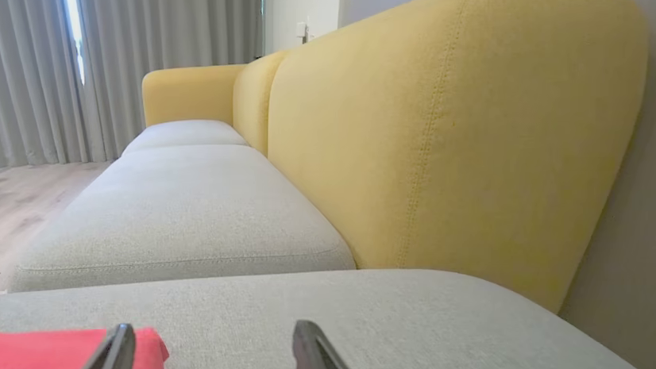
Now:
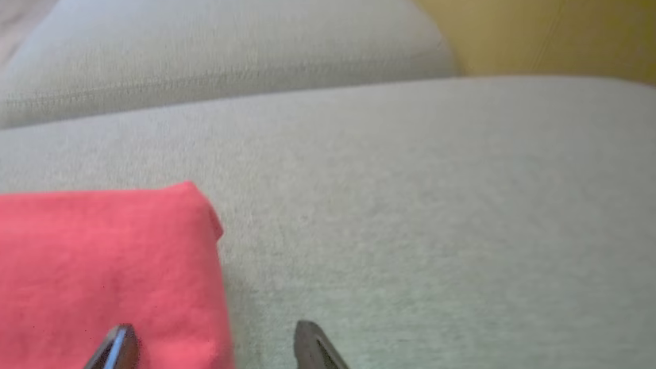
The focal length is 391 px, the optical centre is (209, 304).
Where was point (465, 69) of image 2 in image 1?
[359, 261]
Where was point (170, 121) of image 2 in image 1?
[147, 293]
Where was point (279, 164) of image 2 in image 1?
[210, 322]
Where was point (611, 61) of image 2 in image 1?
[450, 258]
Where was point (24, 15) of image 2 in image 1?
[37, 196]
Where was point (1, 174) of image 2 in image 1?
[33, 321]
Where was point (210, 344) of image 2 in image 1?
out of view
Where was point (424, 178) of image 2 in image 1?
[293, 331]
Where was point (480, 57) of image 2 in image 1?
[367, 254]
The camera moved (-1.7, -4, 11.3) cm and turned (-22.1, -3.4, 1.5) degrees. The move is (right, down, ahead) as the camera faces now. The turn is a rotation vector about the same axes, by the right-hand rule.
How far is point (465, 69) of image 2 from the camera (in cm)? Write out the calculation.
In image 1: (359, 261)
Lens distortion: too large to triangulate
Estimated depth ≈ 43.2 cm
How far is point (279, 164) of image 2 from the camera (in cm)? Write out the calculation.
In image 1: (210, 322)
Lens distortion: small
With the camera's turn undone = (210, 322) rotated by (22.1, 3.4, -1.5) degrees = (233, 165)
Disparity in x = 233 - 279 = -46 px
Pixels from centre = 233 - 209 = 24 px
Depth = (focal length × move right - pixels from centre × move ahead) / disparity = (391 × (-1.7) - 24 × 11.3) / (-46) = (-664.7 - 271.2) / (-46) = -935.9 / (-46) = 20.3 cm
